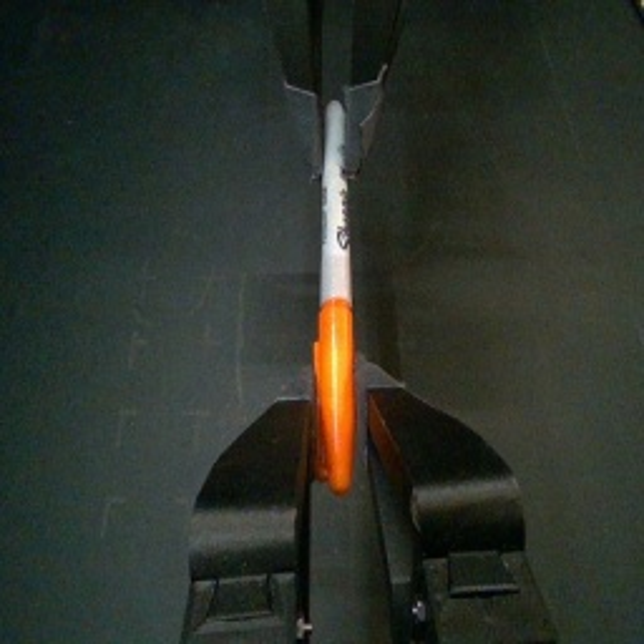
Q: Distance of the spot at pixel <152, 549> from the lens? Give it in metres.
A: About 0.222 m
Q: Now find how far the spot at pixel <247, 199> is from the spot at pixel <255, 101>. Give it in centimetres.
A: About 8.0 cm
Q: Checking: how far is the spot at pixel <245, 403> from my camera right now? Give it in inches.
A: About 9.8 in
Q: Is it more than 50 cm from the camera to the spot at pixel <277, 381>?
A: No
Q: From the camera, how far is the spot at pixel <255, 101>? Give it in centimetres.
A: About 33.7 cm
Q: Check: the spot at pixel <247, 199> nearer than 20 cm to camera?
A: No
